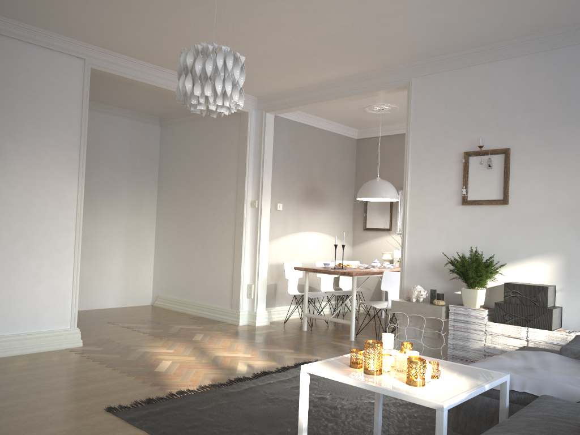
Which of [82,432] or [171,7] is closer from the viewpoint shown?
[82,432]

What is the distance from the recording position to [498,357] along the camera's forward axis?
2.89 meters

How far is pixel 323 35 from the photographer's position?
418 centimetres

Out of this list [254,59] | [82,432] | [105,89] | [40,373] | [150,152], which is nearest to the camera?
[82,432]

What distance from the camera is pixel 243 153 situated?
6212mm

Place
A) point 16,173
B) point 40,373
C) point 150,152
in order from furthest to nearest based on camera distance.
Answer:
point 150,152 > point 16,173 > point 40,373

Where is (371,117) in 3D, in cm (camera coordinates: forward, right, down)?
(689, 112, -148)

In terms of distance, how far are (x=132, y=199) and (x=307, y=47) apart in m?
3.87

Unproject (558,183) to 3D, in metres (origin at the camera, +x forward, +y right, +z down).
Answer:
(3.90, 2.08, -0.33)

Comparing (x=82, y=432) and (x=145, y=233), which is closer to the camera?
(x=82, y=432)

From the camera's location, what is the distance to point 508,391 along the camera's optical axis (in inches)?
92.6

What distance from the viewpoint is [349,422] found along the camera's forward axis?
9.90 ft

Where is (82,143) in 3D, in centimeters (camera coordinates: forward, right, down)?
(466, -192, -76)

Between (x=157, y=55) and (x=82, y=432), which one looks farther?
(x=157, y=55)

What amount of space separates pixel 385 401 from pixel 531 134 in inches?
94.8

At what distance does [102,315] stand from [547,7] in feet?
18.9

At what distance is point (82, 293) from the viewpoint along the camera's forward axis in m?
6.71

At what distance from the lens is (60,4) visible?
3806 millimetres

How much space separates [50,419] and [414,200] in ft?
11.2

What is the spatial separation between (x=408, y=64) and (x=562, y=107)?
1.43 meters

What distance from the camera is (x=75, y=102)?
15.2ft

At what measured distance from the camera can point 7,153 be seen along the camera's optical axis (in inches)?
166

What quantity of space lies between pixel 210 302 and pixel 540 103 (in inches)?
173
